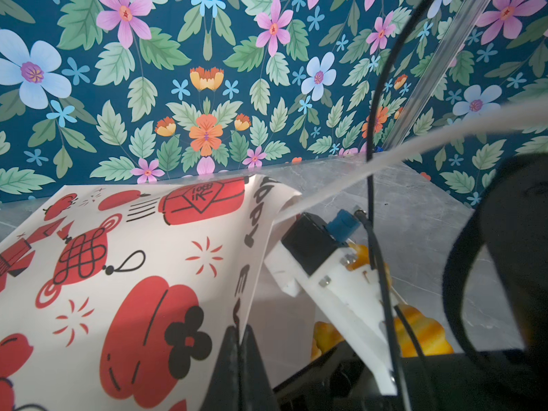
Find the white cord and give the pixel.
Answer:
(424, 140)

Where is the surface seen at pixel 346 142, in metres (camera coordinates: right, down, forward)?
(0.199, -0.165, 0.690)

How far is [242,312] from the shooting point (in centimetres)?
9.0

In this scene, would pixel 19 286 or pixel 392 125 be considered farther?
pixel 392 125

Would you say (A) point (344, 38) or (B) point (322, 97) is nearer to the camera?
(A) point (344, 38)

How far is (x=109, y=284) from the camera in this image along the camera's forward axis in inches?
4.73

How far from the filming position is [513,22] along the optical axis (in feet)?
1.798

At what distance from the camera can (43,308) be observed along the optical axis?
0.115 meters

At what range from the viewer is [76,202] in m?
0.194

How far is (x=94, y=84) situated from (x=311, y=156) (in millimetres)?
500

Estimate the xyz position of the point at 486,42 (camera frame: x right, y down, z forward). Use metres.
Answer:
(0.459, -0.332, 0.583)

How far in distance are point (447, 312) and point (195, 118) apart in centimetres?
43.6

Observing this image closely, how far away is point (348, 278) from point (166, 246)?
0.365ft

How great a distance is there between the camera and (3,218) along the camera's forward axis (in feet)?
0.971

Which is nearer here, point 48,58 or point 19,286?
point 19,286

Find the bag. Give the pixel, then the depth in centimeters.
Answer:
(103,266), 13.0 centimeters

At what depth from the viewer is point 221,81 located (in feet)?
1.357

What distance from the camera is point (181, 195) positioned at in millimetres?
164

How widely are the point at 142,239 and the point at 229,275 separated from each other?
0.068 meters
